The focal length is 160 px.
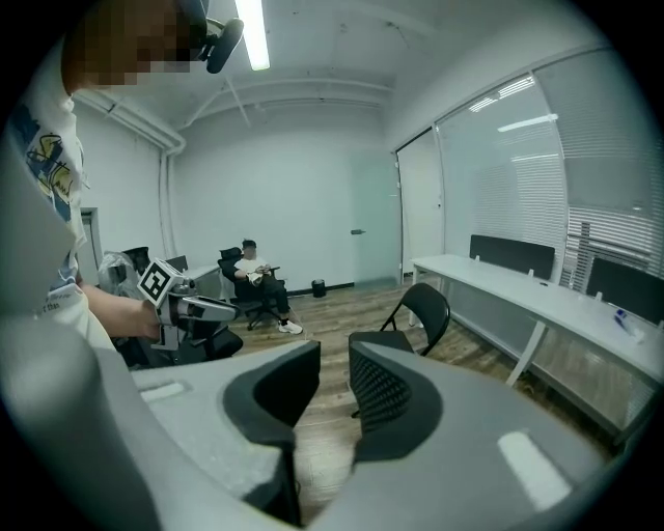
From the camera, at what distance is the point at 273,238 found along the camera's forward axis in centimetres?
240.0

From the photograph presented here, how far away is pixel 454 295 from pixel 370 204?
69.73 inches

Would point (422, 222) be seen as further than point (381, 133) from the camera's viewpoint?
Yes

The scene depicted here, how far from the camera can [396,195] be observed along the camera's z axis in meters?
2.399

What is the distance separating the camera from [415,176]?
8.401 ft

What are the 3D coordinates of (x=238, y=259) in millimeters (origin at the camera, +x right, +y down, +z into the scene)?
(-1377, -58, 2103)

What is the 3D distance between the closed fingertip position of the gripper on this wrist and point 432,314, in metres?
0.778

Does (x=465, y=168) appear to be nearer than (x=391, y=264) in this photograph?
Yes

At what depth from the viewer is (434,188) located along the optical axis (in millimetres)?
2684

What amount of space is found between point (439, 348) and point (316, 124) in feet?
11.554

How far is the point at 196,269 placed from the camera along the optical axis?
2.069 m

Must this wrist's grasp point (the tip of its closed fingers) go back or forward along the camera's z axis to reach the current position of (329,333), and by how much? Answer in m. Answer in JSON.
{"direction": "forward", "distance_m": 1.547}

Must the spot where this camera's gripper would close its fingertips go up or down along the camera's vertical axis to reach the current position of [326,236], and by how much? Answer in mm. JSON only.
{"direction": "up", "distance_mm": 490}

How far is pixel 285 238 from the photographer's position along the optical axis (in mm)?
2433

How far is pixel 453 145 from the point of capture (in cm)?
118.9

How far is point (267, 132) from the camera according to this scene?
2025mm

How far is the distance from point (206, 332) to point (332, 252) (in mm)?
2398

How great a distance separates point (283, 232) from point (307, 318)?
4.494 feet

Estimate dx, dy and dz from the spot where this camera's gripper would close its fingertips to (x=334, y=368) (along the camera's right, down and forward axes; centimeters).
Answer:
(3.1, 83.5, 107.1)

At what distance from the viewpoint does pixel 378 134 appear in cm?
230.2

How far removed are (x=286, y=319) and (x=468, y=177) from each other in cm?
248.5

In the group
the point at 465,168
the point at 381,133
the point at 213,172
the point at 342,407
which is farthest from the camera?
the point at 381,133

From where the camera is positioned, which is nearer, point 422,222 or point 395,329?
point 395,329

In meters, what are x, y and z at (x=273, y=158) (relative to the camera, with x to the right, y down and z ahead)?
(-0.932, -1.689, 2.139)

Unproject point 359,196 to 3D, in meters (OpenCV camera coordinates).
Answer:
(0.442, -1.073, 2.363)

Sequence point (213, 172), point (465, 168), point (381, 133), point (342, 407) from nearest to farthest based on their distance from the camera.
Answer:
point (342, 407), point (465, 168), point (213, 172), point (381, 133)

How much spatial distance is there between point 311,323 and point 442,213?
6.841ft
